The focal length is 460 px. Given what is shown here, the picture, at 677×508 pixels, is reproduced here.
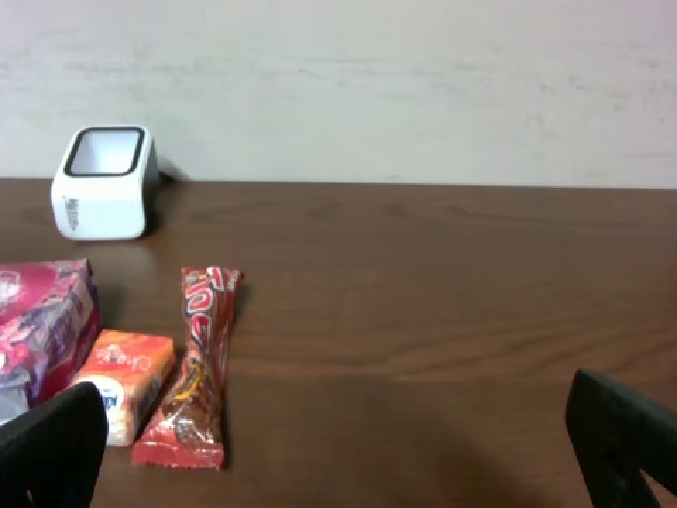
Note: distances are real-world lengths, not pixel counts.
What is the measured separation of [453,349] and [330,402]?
10.4 centimetres

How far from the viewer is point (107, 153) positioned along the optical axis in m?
0.466

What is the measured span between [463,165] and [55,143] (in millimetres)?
516

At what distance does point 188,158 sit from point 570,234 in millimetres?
459

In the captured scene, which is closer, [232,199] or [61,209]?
[61,209]

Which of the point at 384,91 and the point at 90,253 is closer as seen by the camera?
the point at 90,253

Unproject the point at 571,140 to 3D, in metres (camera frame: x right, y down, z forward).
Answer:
(0.294, -0.143, 0.581)

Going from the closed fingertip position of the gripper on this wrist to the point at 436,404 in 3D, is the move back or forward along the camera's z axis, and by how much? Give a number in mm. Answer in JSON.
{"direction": "forward", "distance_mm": 201}

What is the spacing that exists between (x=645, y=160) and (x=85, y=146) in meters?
0.673

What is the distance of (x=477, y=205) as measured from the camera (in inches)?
21.81

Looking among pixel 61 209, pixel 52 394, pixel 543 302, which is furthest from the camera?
pixel 61 209

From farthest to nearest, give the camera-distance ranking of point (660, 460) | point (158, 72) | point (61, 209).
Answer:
point (158, 72) → point (61, 209) → point (660, 460)

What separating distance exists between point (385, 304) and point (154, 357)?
18.6 centimetres

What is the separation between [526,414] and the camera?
0.291 m

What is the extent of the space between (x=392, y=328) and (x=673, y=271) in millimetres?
292

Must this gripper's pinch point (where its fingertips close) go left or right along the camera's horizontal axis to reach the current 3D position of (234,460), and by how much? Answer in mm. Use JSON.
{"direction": "left", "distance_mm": 56}

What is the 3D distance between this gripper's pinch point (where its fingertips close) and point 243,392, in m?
0.220

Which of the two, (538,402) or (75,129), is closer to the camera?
(538,402)

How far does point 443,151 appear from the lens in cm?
58.2

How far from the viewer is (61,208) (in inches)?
16.90

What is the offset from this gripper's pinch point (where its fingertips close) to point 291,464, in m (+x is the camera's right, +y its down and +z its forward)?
(-0.024, 0.084, 0.161)

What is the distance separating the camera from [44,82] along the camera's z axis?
522 millimetres

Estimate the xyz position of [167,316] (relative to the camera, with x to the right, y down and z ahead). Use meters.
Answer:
(-0.137, 0.050, 0.362)

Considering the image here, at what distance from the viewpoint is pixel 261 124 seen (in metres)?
0.556

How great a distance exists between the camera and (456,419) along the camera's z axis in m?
0.286

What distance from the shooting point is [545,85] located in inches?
21.47

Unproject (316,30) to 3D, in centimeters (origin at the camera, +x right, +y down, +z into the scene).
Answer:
(-2.5, -24.8, 50.5)
